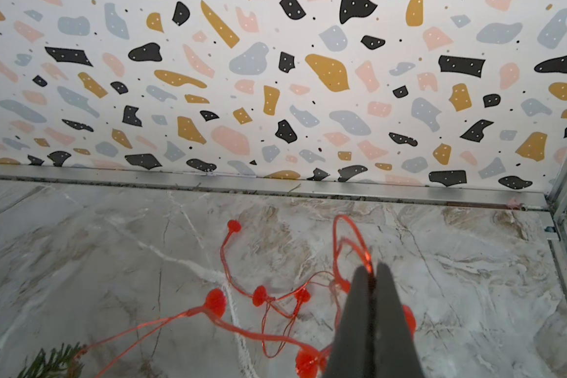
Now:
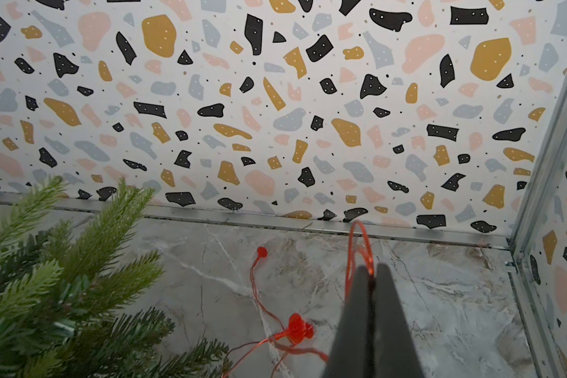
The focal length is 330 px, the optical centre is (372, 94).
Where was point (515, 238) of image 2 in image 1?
[557, 195]
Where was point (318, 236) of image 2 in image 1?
[306, 202]
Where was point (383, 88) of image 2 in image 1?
[371, 6]
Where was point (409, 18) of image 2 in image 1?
out of view
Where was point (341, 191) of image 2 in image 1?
[331, 146]
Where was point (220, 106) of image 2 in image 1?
[154, 46]
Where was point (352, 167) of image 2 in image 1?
[341, 118]
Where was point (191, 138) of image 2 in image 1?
[132, 91]
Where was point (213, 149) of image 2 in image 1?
[162, 103]
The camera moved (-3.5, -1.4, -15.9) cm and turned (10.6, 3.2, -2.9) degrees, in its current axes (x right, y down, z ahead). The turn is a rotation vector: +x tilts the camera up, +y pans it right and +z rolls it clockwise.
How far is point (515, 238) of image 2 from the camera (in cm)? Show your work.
Match in image 1: (557, 195)
Lens distortion: small, but non-square pixels can throw off triangulation
Depth by eye ~ 62.2 cm
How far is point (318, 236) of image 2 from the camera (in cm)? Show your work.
Match in image 1: (306, 202)
Lens distortion: small, but non-square pixels can throw off triangulation
Depth by eye ~ 60.2 cm
